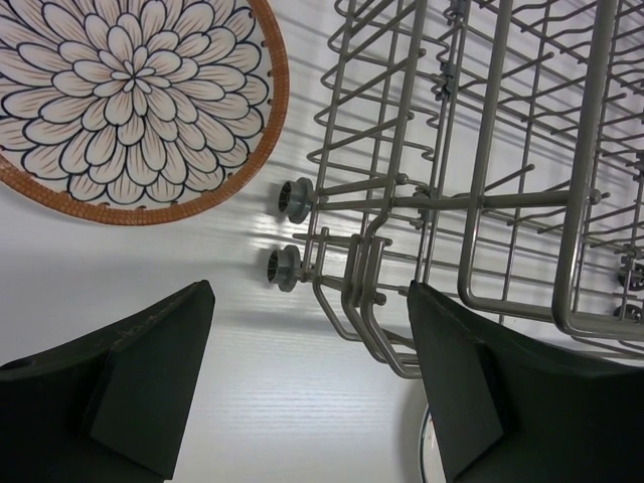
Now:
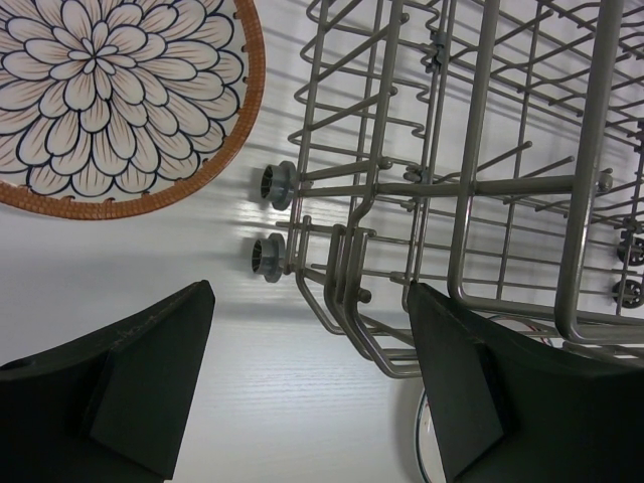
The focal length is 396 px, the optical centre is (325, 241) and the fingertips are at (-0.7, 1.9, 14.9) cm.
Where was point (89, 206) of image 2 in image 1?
[122, 213]
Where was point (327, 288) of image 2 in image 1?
[344, 293]
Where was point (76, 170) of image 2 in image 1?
[111, 179]
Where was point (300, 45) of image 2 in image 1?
[321, 72]
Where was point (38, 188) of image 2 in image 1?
[77, 194]
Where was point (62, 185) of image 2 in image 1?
[99, 193]
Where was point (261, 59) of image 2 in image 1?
[285, 84]
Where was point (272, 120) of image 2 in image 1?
[292, 139]
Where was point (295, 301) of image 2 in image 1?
[307, 312]
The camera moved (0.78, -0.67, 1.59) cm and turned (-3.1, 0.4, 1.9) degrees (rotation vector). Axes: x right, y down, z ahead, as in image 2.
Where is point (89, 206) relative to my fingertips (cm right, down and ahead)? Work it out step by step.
In image 1: (122, 213)
Lens distortion: small
Without the rotation = (122, 213) rotated by (3.1, -0.4, -1.9) degrees = (116, 198)
Parallax in x = 116 - 89 = 27 px
Pixels from centre = 116 - 325 = -209 px
Depth = (focal length · move right - pixels from centre · move ahead) / parallax = (396 · 0.78 - (-209) · 1.59) / 27 = (308.88 - (-332.31)) / 27 = 641.19 / 27 = 23.7 cm
Right of the camera ≈ -14.4 cm
Down from the camera ≈ -2.1 cm
Offset = (right, down, depth) - fingertips = (-14.4, -2.1, 23.7) - (-0.7, 1.9, 14.9) = (-13.7, -4.0, 8.8) cm
If I closed now, would that point be between the fingertips? no
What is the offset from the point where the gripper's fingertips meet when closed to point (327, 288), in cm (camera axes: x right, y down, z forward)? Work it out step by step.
In image 1: (344, 293)
Lens distortion: small
Without the rotation = (344, 293) rotated by (3.1, -0.4, -1.9) degrees = (342, 271)
Parallax in y = 271 - 288 = -17 px
Pixels from centre = 271 - 241 = 30 px
Depth = (focal length · move down - pixels from centre · move ahead) / parallax = (396 · (-0.67) - 30 · 1.59) / (-17) = (-265.32 - 47.7) / (-17) = -313.02 / (-17) = 18.4 cm
Right of the camera = (x - centre x) · depth / focal length = (327 - 325) · 18.4 / 396 = 0.1 cm
Down from the camera = (y - centre y) · depth / focal length = (288 - 241) · 18.4 / 396 = 2.2 cm
Offset = (right, down, depth) - fingertips = (0.1, 2.2, 18.4) - (-0.7, 1.9, 14.9) = (0.8, 0.3, 3.5) cm
If I closed now, would that point be between the fingertips? no
